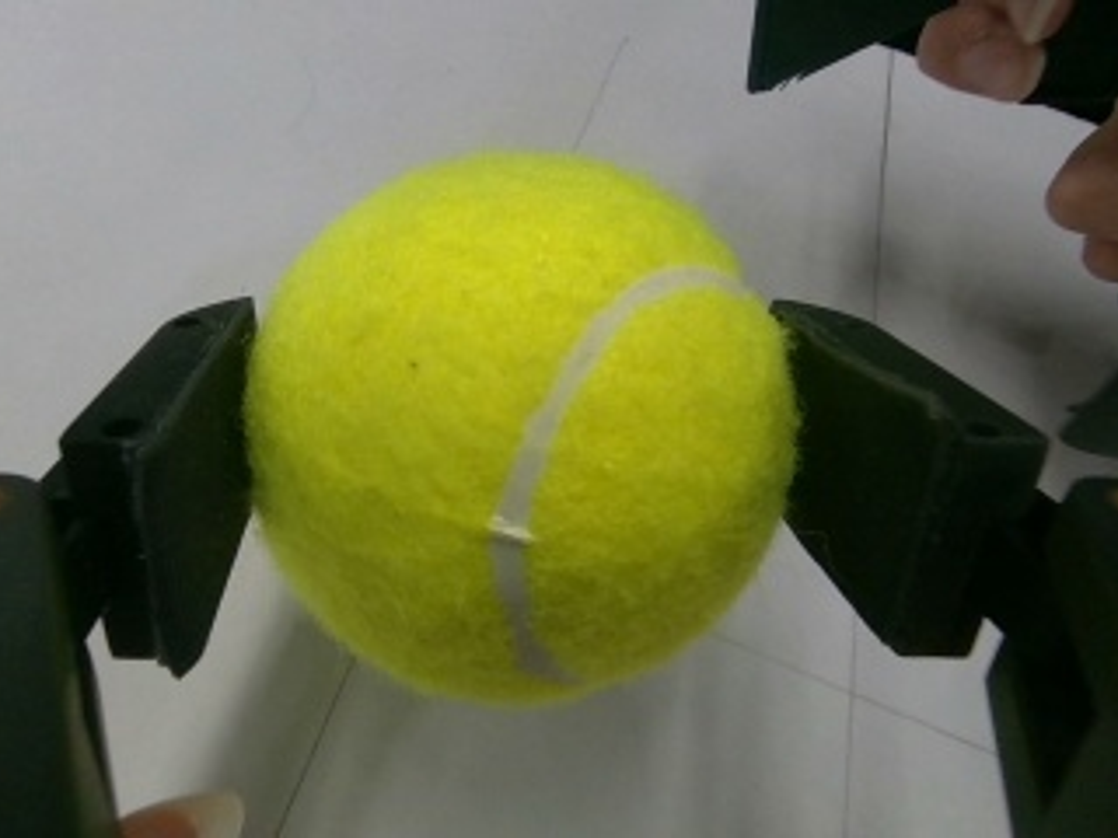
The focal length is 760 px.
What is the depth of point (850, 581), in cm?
8.3
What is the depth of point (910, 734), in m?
0.145
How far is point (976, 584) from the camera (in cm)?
7.2
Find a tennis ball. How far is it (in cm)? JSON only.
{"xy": [518, 396], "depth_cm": 6.8}
